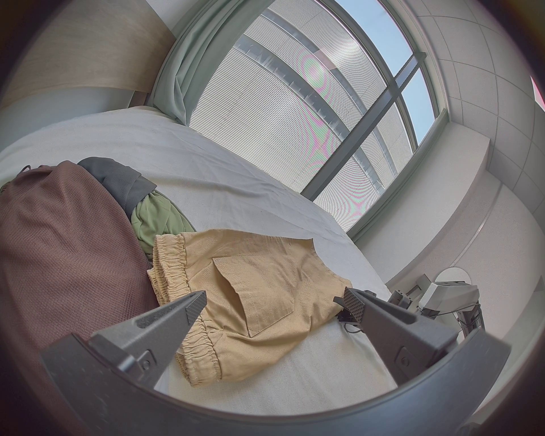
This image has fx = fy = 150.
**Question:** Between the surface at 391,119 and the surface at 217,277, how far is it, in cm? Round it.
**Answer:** 208

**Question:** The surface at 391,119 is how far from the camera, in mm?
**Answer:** 1156

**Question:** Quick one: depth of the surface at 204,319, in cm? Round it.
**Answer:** 12

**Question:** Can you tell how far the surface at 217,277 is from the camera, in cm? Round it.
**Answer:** 18

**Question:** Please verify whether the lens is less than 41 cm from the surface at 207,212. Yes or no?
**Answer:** Yes.

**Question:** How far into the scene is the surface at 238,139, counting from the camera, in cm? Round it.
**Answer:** 103

